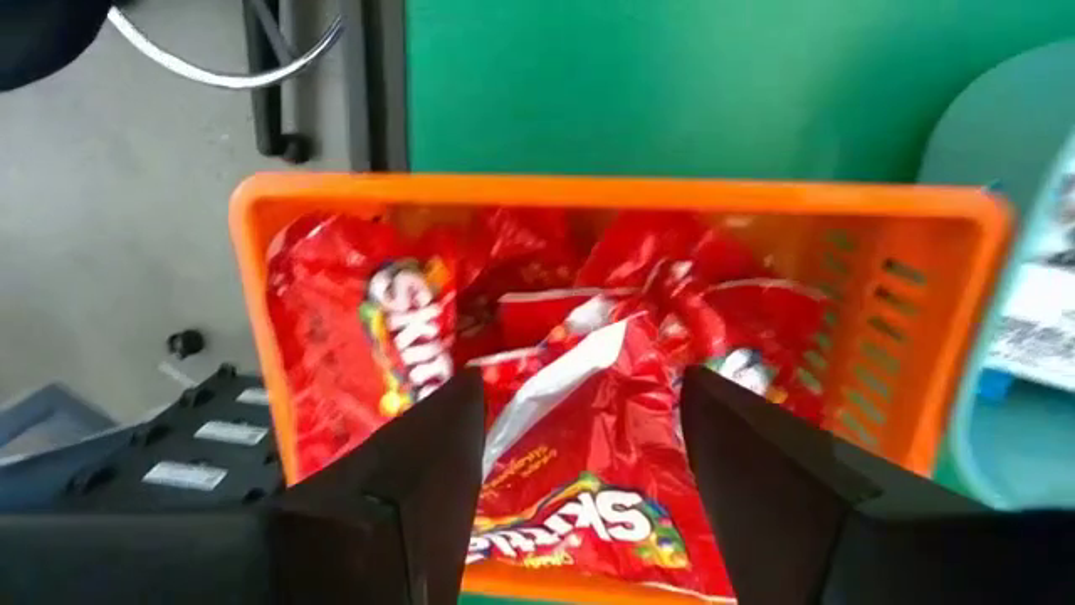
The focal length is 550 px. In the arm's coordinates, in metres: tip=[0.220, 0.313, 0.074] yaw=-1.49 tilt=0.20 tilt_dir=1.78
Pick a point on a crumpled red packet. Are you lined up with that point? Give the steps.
Crumpled red packet: at (580, 395)
Spot straight below the gripper: (597, 355)
Error right in the picture ~ -0.004 m
Error up in the picture ~ -0.011 m
Picture right, in the arm's axes = (cos(yaw), sin(yaw)) = (cos(-1.49), sin(-1.49)) = (0.081, -0.997)
Picture up, in the arm's axes = (-sin(yaw), cos(yaw)) = (0.997, 0.081)
Move = error right * picture right + error up * picture up = -0.004 * (0.081, -0.997) + (-0.011) * (0.997, 0.081) = (-0.011, 0.003) m
New position = tip + move = (0.220, 0.313) + (-0.011, 0.003) = (0.209, 0.316) m
Distance to move = sqrt((-0.011)**2 + 0.003**2) = 0.011 m
Lined up (within 0.02 m)? 0.011 < 0.02, so yes
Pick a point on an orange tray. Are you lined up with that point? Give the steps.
Orange tray: at (605, 200)
Spot straight below the gripper: (597, 355)
Error right in the picture ~ 0.001 m
Error up in the picture ~ 0.037 m
Picture right, in the arm's axes = (cos(yaw), sin(yaw)) = (cos(-1.49), sin(-1.49)) = (0.081, -0.997)
Picture up, in the arm's axes = (-sin(yaw), cos(yaw)) = (0.997, 0.081)
Move = error right * picture right + error up * picture up = 0.001 * (0.081, -0.997) + 0.037 * (0.997, 0.081) = (0.037, 0.002) m
New position = tip + move = (0.220, 0.313) + (0.037, 0.002) = (0.257, 0.315) m
Distance to move = sqrt(0.037**2 + 0.002**2) = 0.037 m
Lined up (within 0.02 m)? 0.037 >= 0.02, so no
